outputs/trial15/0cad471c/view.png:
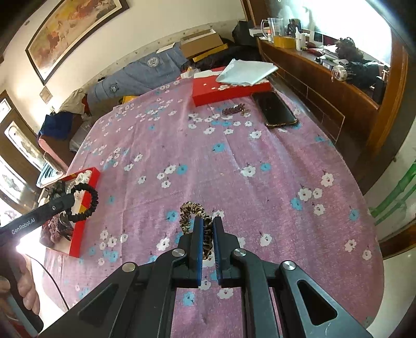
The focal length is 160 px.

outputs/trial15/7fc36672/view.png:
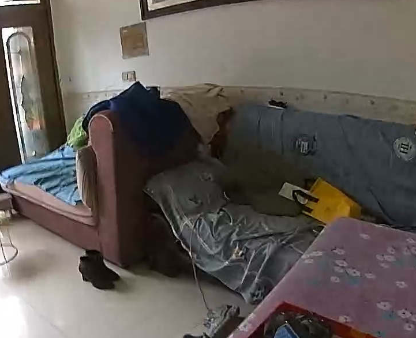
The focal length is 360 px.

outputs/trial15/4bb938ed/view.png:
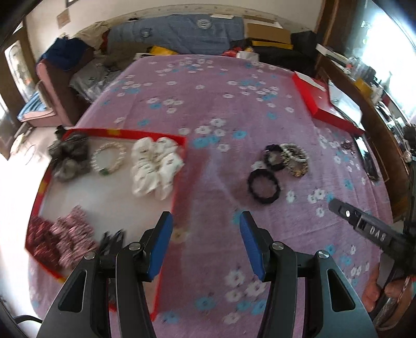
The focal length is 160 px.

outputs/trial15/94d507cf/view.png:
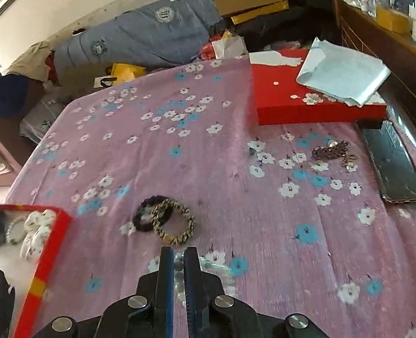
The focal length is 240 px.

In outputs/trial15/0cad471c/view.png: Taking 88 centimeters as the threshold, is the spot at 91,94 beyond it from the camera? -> yes
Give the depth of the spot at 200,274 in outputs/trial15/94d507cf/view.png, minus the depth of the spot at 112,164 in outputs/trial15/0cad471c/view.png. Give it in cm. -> -31.4 centimeters
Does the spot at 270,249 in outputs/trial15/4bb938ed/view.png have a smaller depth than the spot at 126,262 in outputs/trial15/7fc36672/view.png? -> yes
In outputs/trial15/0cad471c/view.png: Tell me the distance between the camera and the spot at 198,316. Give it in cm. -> ~16.3 centimeters
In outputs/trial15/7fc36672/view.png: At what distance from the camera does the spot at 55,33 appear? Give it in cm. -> ~344.8 centimeters
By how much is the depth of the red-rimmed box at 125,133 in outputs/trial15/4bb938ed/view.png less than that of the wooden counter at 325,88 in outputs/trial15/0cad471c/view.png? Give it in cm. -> 9.5 centimeters
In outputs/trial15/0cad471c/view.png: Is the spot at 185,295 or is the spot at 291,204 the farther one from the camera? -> the spot at 291,204
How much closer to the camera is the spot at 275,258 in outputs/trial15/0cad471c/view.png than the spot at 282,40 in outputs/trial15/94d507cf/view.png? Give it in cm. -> 84.6 centimeters
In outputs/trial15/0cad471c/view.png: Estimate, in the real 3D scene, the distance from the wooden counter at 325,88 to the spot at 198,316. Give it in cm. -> ~64.5 centimeters
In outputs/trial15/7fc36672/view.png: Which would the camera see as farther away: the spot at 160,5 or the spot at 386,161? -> the spot at 160,5
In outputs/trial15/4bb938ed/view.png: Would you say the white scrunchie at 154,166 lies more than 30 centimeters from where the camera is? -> no
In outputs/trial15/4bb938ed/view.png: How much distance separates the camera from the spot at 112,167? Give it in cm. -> ~22.4 centimeters
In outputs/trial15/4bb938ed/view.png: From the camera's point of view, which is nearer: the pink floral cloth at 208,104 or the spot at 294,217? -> the spot at 294,217
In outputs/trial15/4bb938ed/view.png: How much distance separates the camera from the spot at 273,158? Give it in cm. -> ~26.7 centimeters
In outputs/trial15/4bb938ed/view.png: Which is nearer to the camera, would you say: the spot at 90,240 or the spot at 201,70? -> the spot at 90,240
